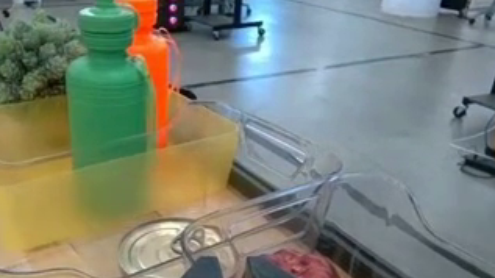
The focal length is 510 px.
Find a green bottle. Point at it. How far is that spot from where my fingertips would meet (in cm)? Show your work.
Where the fingertips would meet: pixel (234, 276), depth ≈ 10.9 cm
Green bottle: pixel (110, 86), depth ≈ 42.3 cm
Ahead = object depth − fingertip depth = 42.3 − 10.9 = 31.4 cm
Right of the fingertips ≈ -7.3 cm
Down from the fingertips ≈ -10.5 cm
Straight-line distance = √(ahead² + right² + down²) = √(31.4² + (-7.3)² + (-10.5)²) = 33.9 cm
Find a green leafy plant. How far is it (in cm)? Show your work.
Location: (33, 47)
Edges: (18, 21), (42, 97)
Size in the image = √((42 − 18)² + (97 − 21)²) = 80 px
True size ≈ 9.0 cm
Depth = focal length × true size ÷ size in the image = 510 × 9.0 ÷ 80 = 57.4 cm
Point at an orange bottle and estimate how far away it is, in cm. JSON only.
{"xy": [147, 41], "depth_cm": 51.3}
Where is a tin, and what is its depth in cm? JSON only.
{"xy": [150, 242], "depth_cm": 37.1}
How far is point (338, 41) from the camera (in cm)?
495.9
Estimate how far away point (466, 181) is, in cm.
248.0
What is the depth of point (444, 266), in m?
0.376
